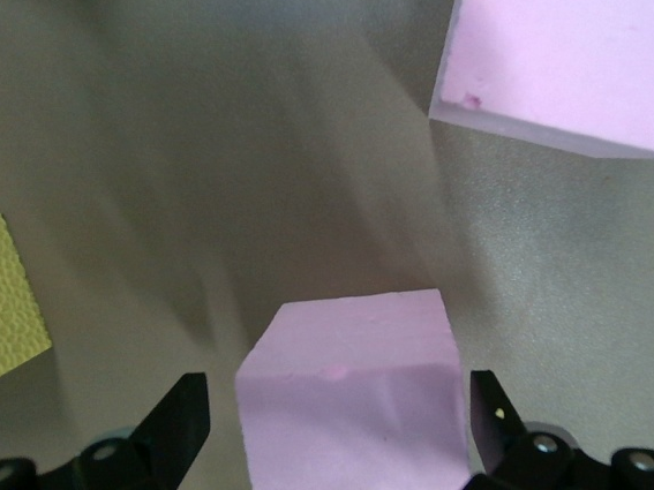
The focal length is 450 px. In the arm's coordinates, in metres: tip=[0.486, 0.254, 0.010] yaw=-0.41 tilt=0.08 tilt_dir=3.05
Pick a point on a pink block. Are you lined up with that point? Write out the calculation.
Pink block: pixel (350, 385)
Spot straight below the gripper: (340, 377)
Error right in the image ≈ 0.009 m
Error up in the image ≈ 0.024 m
Image right, in the arm's axes = (cos(yaw), sin(yaw)) = (cos(-0.41), sin(-0.41)) = (0.917, -0.399)
Image up, in the arm's axes = (-sin(yaw), cos(yaw)) = (0.399, 0.917)
Move = error right × image right + error up × image up = 0.009 × (0.917, -0.399) + 0.024 × (0.399, 0.917) = (0.018, 0.018) m
Goal = tip + move = (0.486, 0.254) + (0.018, 0.018) = (0.504, 0.272) m
Distance to move = √(0.018² + 0.018²) = 0.025 m
Lined up (within 0.02 m)? 0.025 ≥ 0.02, so no
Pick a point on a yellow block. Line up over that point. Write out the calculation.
Yellow block: pixel (22, 331)
Spot straight below the gripper: (340, 377)
Error right in the image ≈ -0.127 m
Error up in the image ≈ 0.014 m
Image right, in the arm's axes = (cos(yaw), sin(yaw)) = (cos(-0.41), sin(-0.41)) = (0.917, -0.399)
Image up, in the arm's axes = (-sin(yaw), cos(yaw)) = (0.399, 0.917)
Move = error right × image right + error up × image up = -0.127 × (0.917, -0.399) + 0.014 × (0.399, 0.917) = (-0.111, 0.064) m
Goal = tip + move = (0.486, 0.254) + (-0.111, 0.064) = (0.375, 0.318) m
Distance to move = √((-0.111)² + 0.064²) = 0.128 m
Already lined up (within 0.02 m)? 0.128 ≥ 0.02, so no
